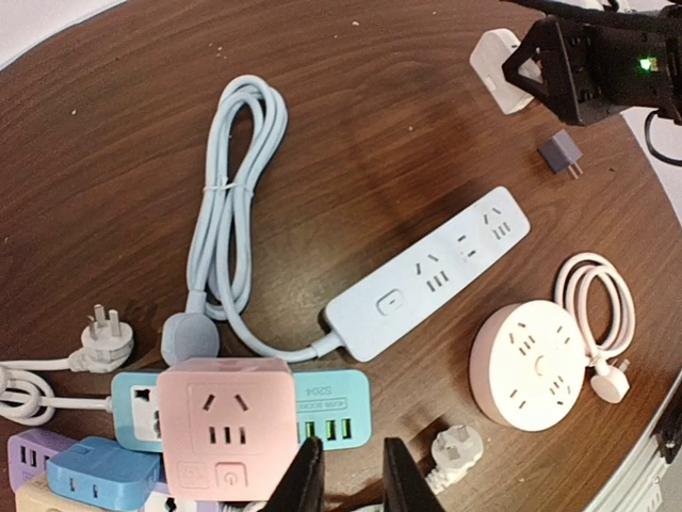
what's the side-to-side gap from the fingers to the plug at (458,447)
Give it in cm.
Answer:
6.8 right
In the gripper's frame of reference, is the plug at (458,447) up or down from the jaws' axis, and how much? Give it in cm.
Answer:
10.4 down
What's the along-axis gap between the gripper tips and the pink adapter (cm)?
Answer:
3.4
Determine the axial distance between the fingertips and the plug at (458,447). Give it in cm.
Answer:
7.6
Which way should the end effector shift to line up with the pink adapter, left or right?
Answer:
left
